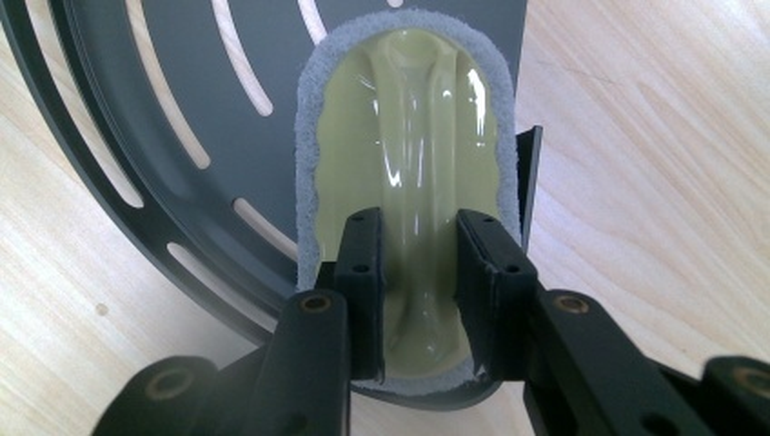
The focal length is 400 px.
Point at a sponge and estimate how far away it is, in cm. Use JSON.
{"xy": [405, 153], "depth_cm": 10.0}
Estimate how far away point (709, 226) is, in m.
0.200
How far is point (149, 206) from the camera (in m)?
0.183
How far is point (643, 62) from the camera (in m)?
0.190
